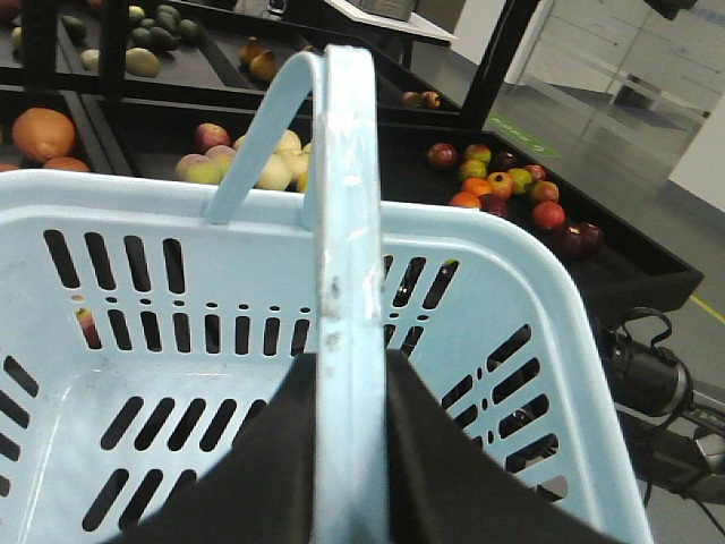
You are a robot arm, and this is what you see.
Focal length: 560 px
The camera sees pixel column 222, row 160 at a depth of 1.044m.
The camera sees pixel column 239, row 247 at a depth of 0.257m.
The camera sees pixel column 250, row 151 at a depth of 0.206m.
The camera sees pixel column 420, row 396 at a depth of 0.095m.
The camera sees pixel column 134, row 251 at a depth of 0.273m.
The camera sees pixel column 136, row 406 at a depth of 0.324m.
